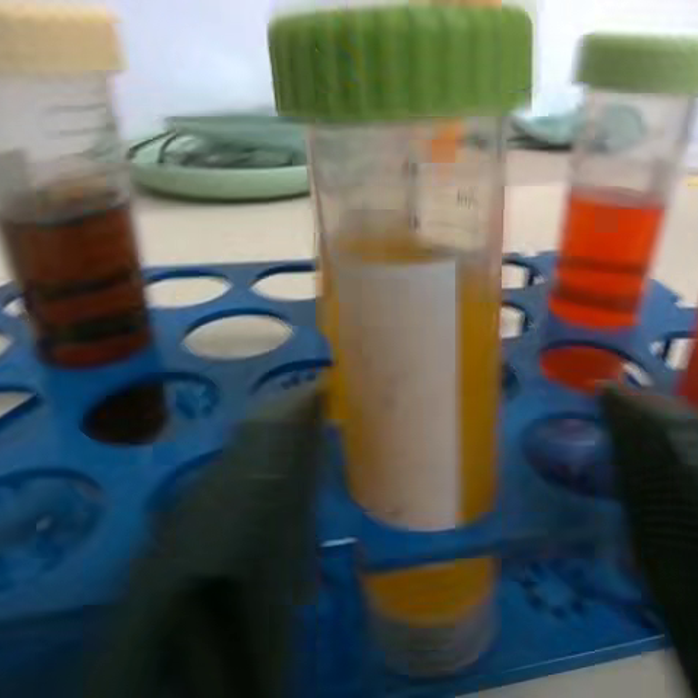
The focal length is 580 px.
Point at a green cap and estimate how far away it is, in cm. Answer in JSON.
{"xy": [403, 61], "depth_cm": 6.6}
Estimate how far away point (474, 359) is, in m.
0.088
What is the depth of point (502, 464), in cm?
11.4
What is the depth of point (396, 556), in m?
0.093
